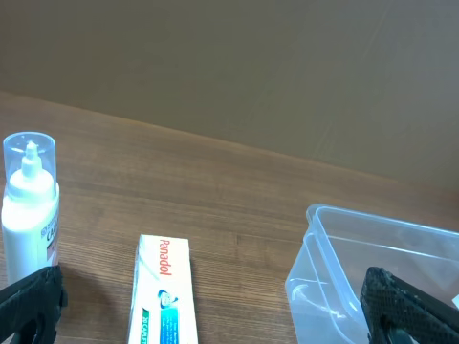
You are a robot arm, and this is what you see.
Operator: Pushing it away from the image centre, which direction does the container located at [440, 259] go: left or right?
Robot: Right
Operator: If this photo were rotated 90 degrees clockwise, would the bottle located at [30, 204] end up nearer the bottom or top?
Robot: Top
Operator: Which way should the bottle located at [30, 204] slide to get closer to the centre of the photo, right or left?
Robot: Right
